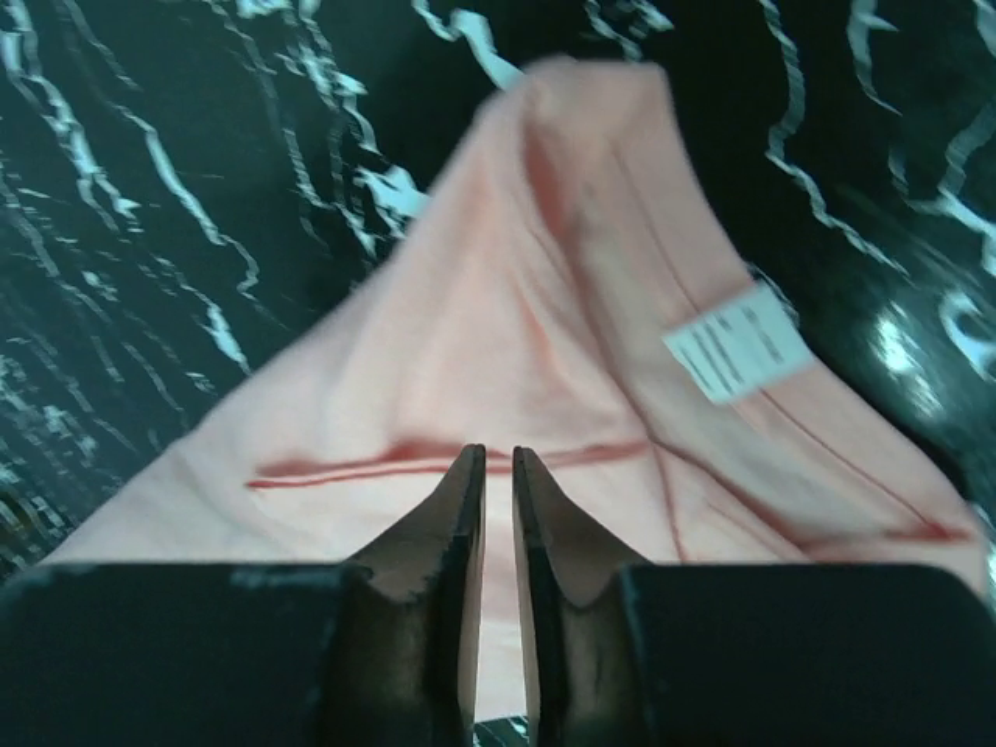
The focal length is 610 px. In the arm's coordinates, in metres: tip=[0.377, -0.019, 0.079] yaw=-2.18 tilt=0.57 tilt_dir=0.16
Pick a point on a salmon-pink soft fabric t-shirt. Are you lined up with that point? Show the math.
Salmon-pink soft fabric t-shirt: at (568, 241)
Where the gripper would land: (571, 366)
Error right in the picture ≈ -0.004 m
Error up in the picture ≈ 0.040 m
Picture right, in the arm's axes = (cos(yaw), sin(yaw)) = (cos(-2.18), sin(-2.18)) = (-0.572, -0.820)
Picture up, in the arm's axes = (-sin(yaw), cos(yaw)) = (0.820, -0.572)
Move = error right × picture right + error up × picture up = -0.004 × (-0.572, -0.820) + 0.040 × (0.820, -0.572) = (0.035, -0.020) m
Goal = tip + move = (0.377, -0.019) + (0.035, -0.020) = (0.412, -0.039) m
Length of the move = √(0.035² + (-0.020)²) = 0.040 m
Lined up (within 0.02 m)? 0.040 ≥ 0.02, so no
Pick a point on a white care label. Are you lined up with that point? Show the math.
White care label: at (744, 346)
Where the gripper would land: (571, 366)
Error right in the picture ≈ 0.050 m
Error up in the picture ≈ 0.013 m
Picture right, in the arm's axes = (cos(yaw), sin(yaw)) = (cos(-2.18), sin(-2.18)) = (-0.572, -0.820)
Picture up, in the arm's axes = (-sin(yaw), cos(yaw)) = (0.820, -0.572)
Move = error right × picture right + error up × picture up = 0.050 × (-0.572, -0.820) + 0.013 × (0.820, -0.572) = (-0.018, -0.048) m
Goal = tip + move = (0.377, -0.019) + (-0.018, -0.048) = (0.359, -0.067) m
Length of the move = √((-0.018)² + (-0.048)²) = 0.051 m
Lined up (within 0.02 m)? 0.051 ≥ 0.02, so no
